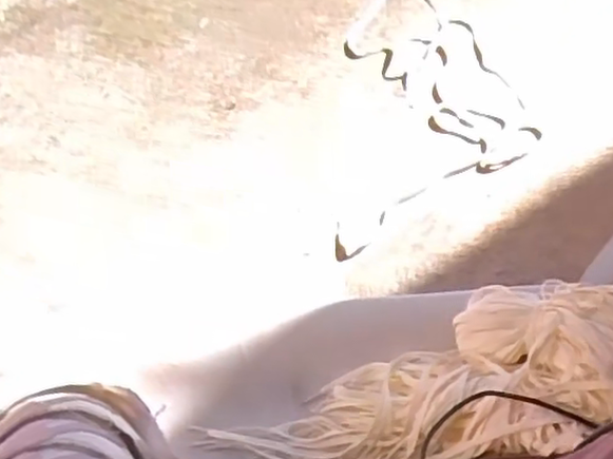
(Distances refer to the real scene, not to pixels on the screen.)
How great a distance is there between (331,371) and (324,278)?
16.2 cm

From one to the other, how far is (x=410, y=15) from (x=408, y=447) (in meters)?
0.868

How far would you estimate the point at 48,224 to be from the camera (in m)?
1.156

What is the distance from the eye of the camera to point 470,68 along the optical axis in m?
1.181

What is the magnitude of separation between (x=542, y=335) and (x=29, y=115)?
3.287ft

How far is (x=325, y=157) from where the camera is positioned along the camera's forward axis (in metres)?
1.077

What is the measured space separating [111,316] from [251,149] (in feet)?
1.025

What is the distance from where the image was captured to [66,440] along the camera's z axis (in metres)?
0.686

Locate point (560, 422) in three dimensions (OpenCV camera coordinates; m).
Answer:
(0.235, 0.180, 0.644)

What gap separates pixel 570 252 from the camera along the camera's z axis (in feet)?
2.880

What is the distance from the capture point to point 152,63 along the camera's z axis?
4.644 ft

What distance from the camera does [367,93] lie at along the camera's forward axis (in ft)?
3.919

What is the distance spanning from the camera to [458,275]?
2.985ft

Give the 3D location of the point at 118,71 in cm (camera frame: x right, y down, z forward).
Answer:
(-31.2, -27.4, 142.0)

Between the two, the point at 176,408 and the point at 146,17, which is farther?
the point at 146,17

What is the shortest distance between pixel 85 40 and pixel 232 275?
2.321ft

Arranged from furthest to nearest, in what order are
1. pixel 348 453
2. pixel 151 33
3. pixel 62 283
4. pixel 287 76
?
pixel 151 33 > pixel 287 76 > pixel 62 283 > pixel 348 453

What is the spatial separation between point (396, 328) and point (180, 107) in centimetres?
62.8

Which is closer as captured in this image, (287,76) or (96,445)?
(96,445)

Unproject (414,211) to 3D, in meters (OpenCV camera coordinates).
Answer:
(0.147, -0.024, 0.987)

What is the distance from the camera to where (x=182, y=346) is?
969 mm

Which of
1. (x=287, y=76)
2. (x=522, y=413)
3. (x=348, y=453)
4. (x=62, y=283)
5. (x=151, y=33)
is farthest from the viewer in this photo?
(x=151, y=33)

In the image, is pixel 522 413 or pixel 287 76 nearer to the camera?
pixel 522 413
